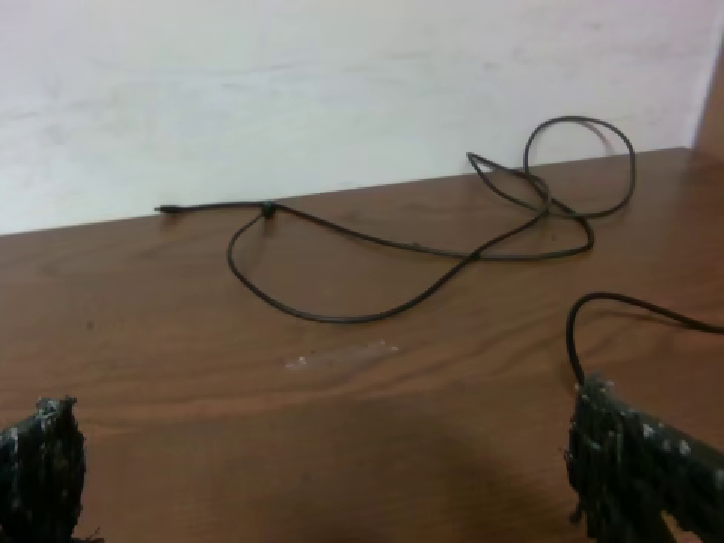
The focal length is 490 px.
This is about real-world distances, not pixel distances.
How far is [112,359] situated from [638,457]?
1.221ft

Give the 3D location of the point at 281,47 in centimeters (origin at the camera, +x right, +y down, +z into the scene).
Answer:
(-8.8, -24.2, 52.0)

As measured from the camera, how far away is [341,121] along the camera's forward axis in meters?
0.573

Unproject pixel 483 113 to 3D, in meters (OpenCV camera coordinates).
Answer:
(0.143, -0.189, 0.600)

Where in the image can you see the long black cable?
(395,248)

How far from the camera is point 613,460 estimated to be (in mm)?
81

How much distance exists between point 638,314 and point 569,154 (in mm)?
335

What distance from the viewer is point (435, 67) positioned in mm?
563

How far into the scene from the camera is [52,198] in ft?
1.811

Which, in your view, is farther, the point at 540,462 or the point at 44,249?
the point at 44,249

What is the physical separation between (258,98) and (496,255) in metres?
0.312

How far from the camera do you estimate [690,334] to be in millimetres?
351

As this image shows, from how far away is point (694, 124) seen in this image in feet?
2.157

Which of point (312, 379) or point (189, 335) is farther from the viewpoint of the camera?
point (189, 335)

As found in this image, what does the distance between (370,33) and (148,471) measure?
47.4 centimetres

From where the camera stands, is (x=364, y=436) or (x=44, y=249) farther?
(x=44, y=249)

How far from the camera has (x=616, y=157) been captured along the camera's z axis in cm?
62.0

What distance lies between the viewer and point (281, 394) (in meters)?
0.325
